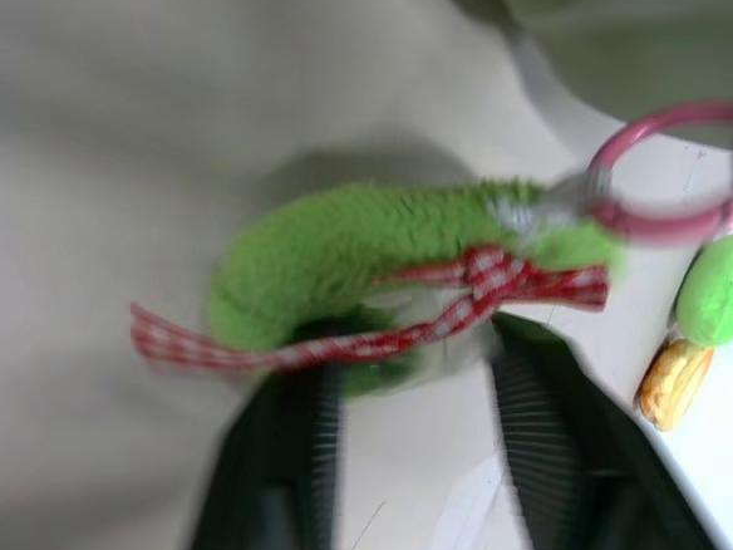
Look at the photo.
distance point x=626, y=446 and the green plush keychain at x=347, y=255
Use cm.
4.6 centimetres
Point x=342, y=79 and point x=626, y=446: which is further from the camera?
Point x=342, y=79
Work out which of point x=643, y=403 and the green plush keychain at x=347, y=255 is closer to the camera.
The green plush keychain at x=347, y=255
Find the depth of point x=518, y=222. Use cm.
7.6 centimetres
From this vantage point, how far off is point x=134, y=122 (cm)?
6.9 centimetres
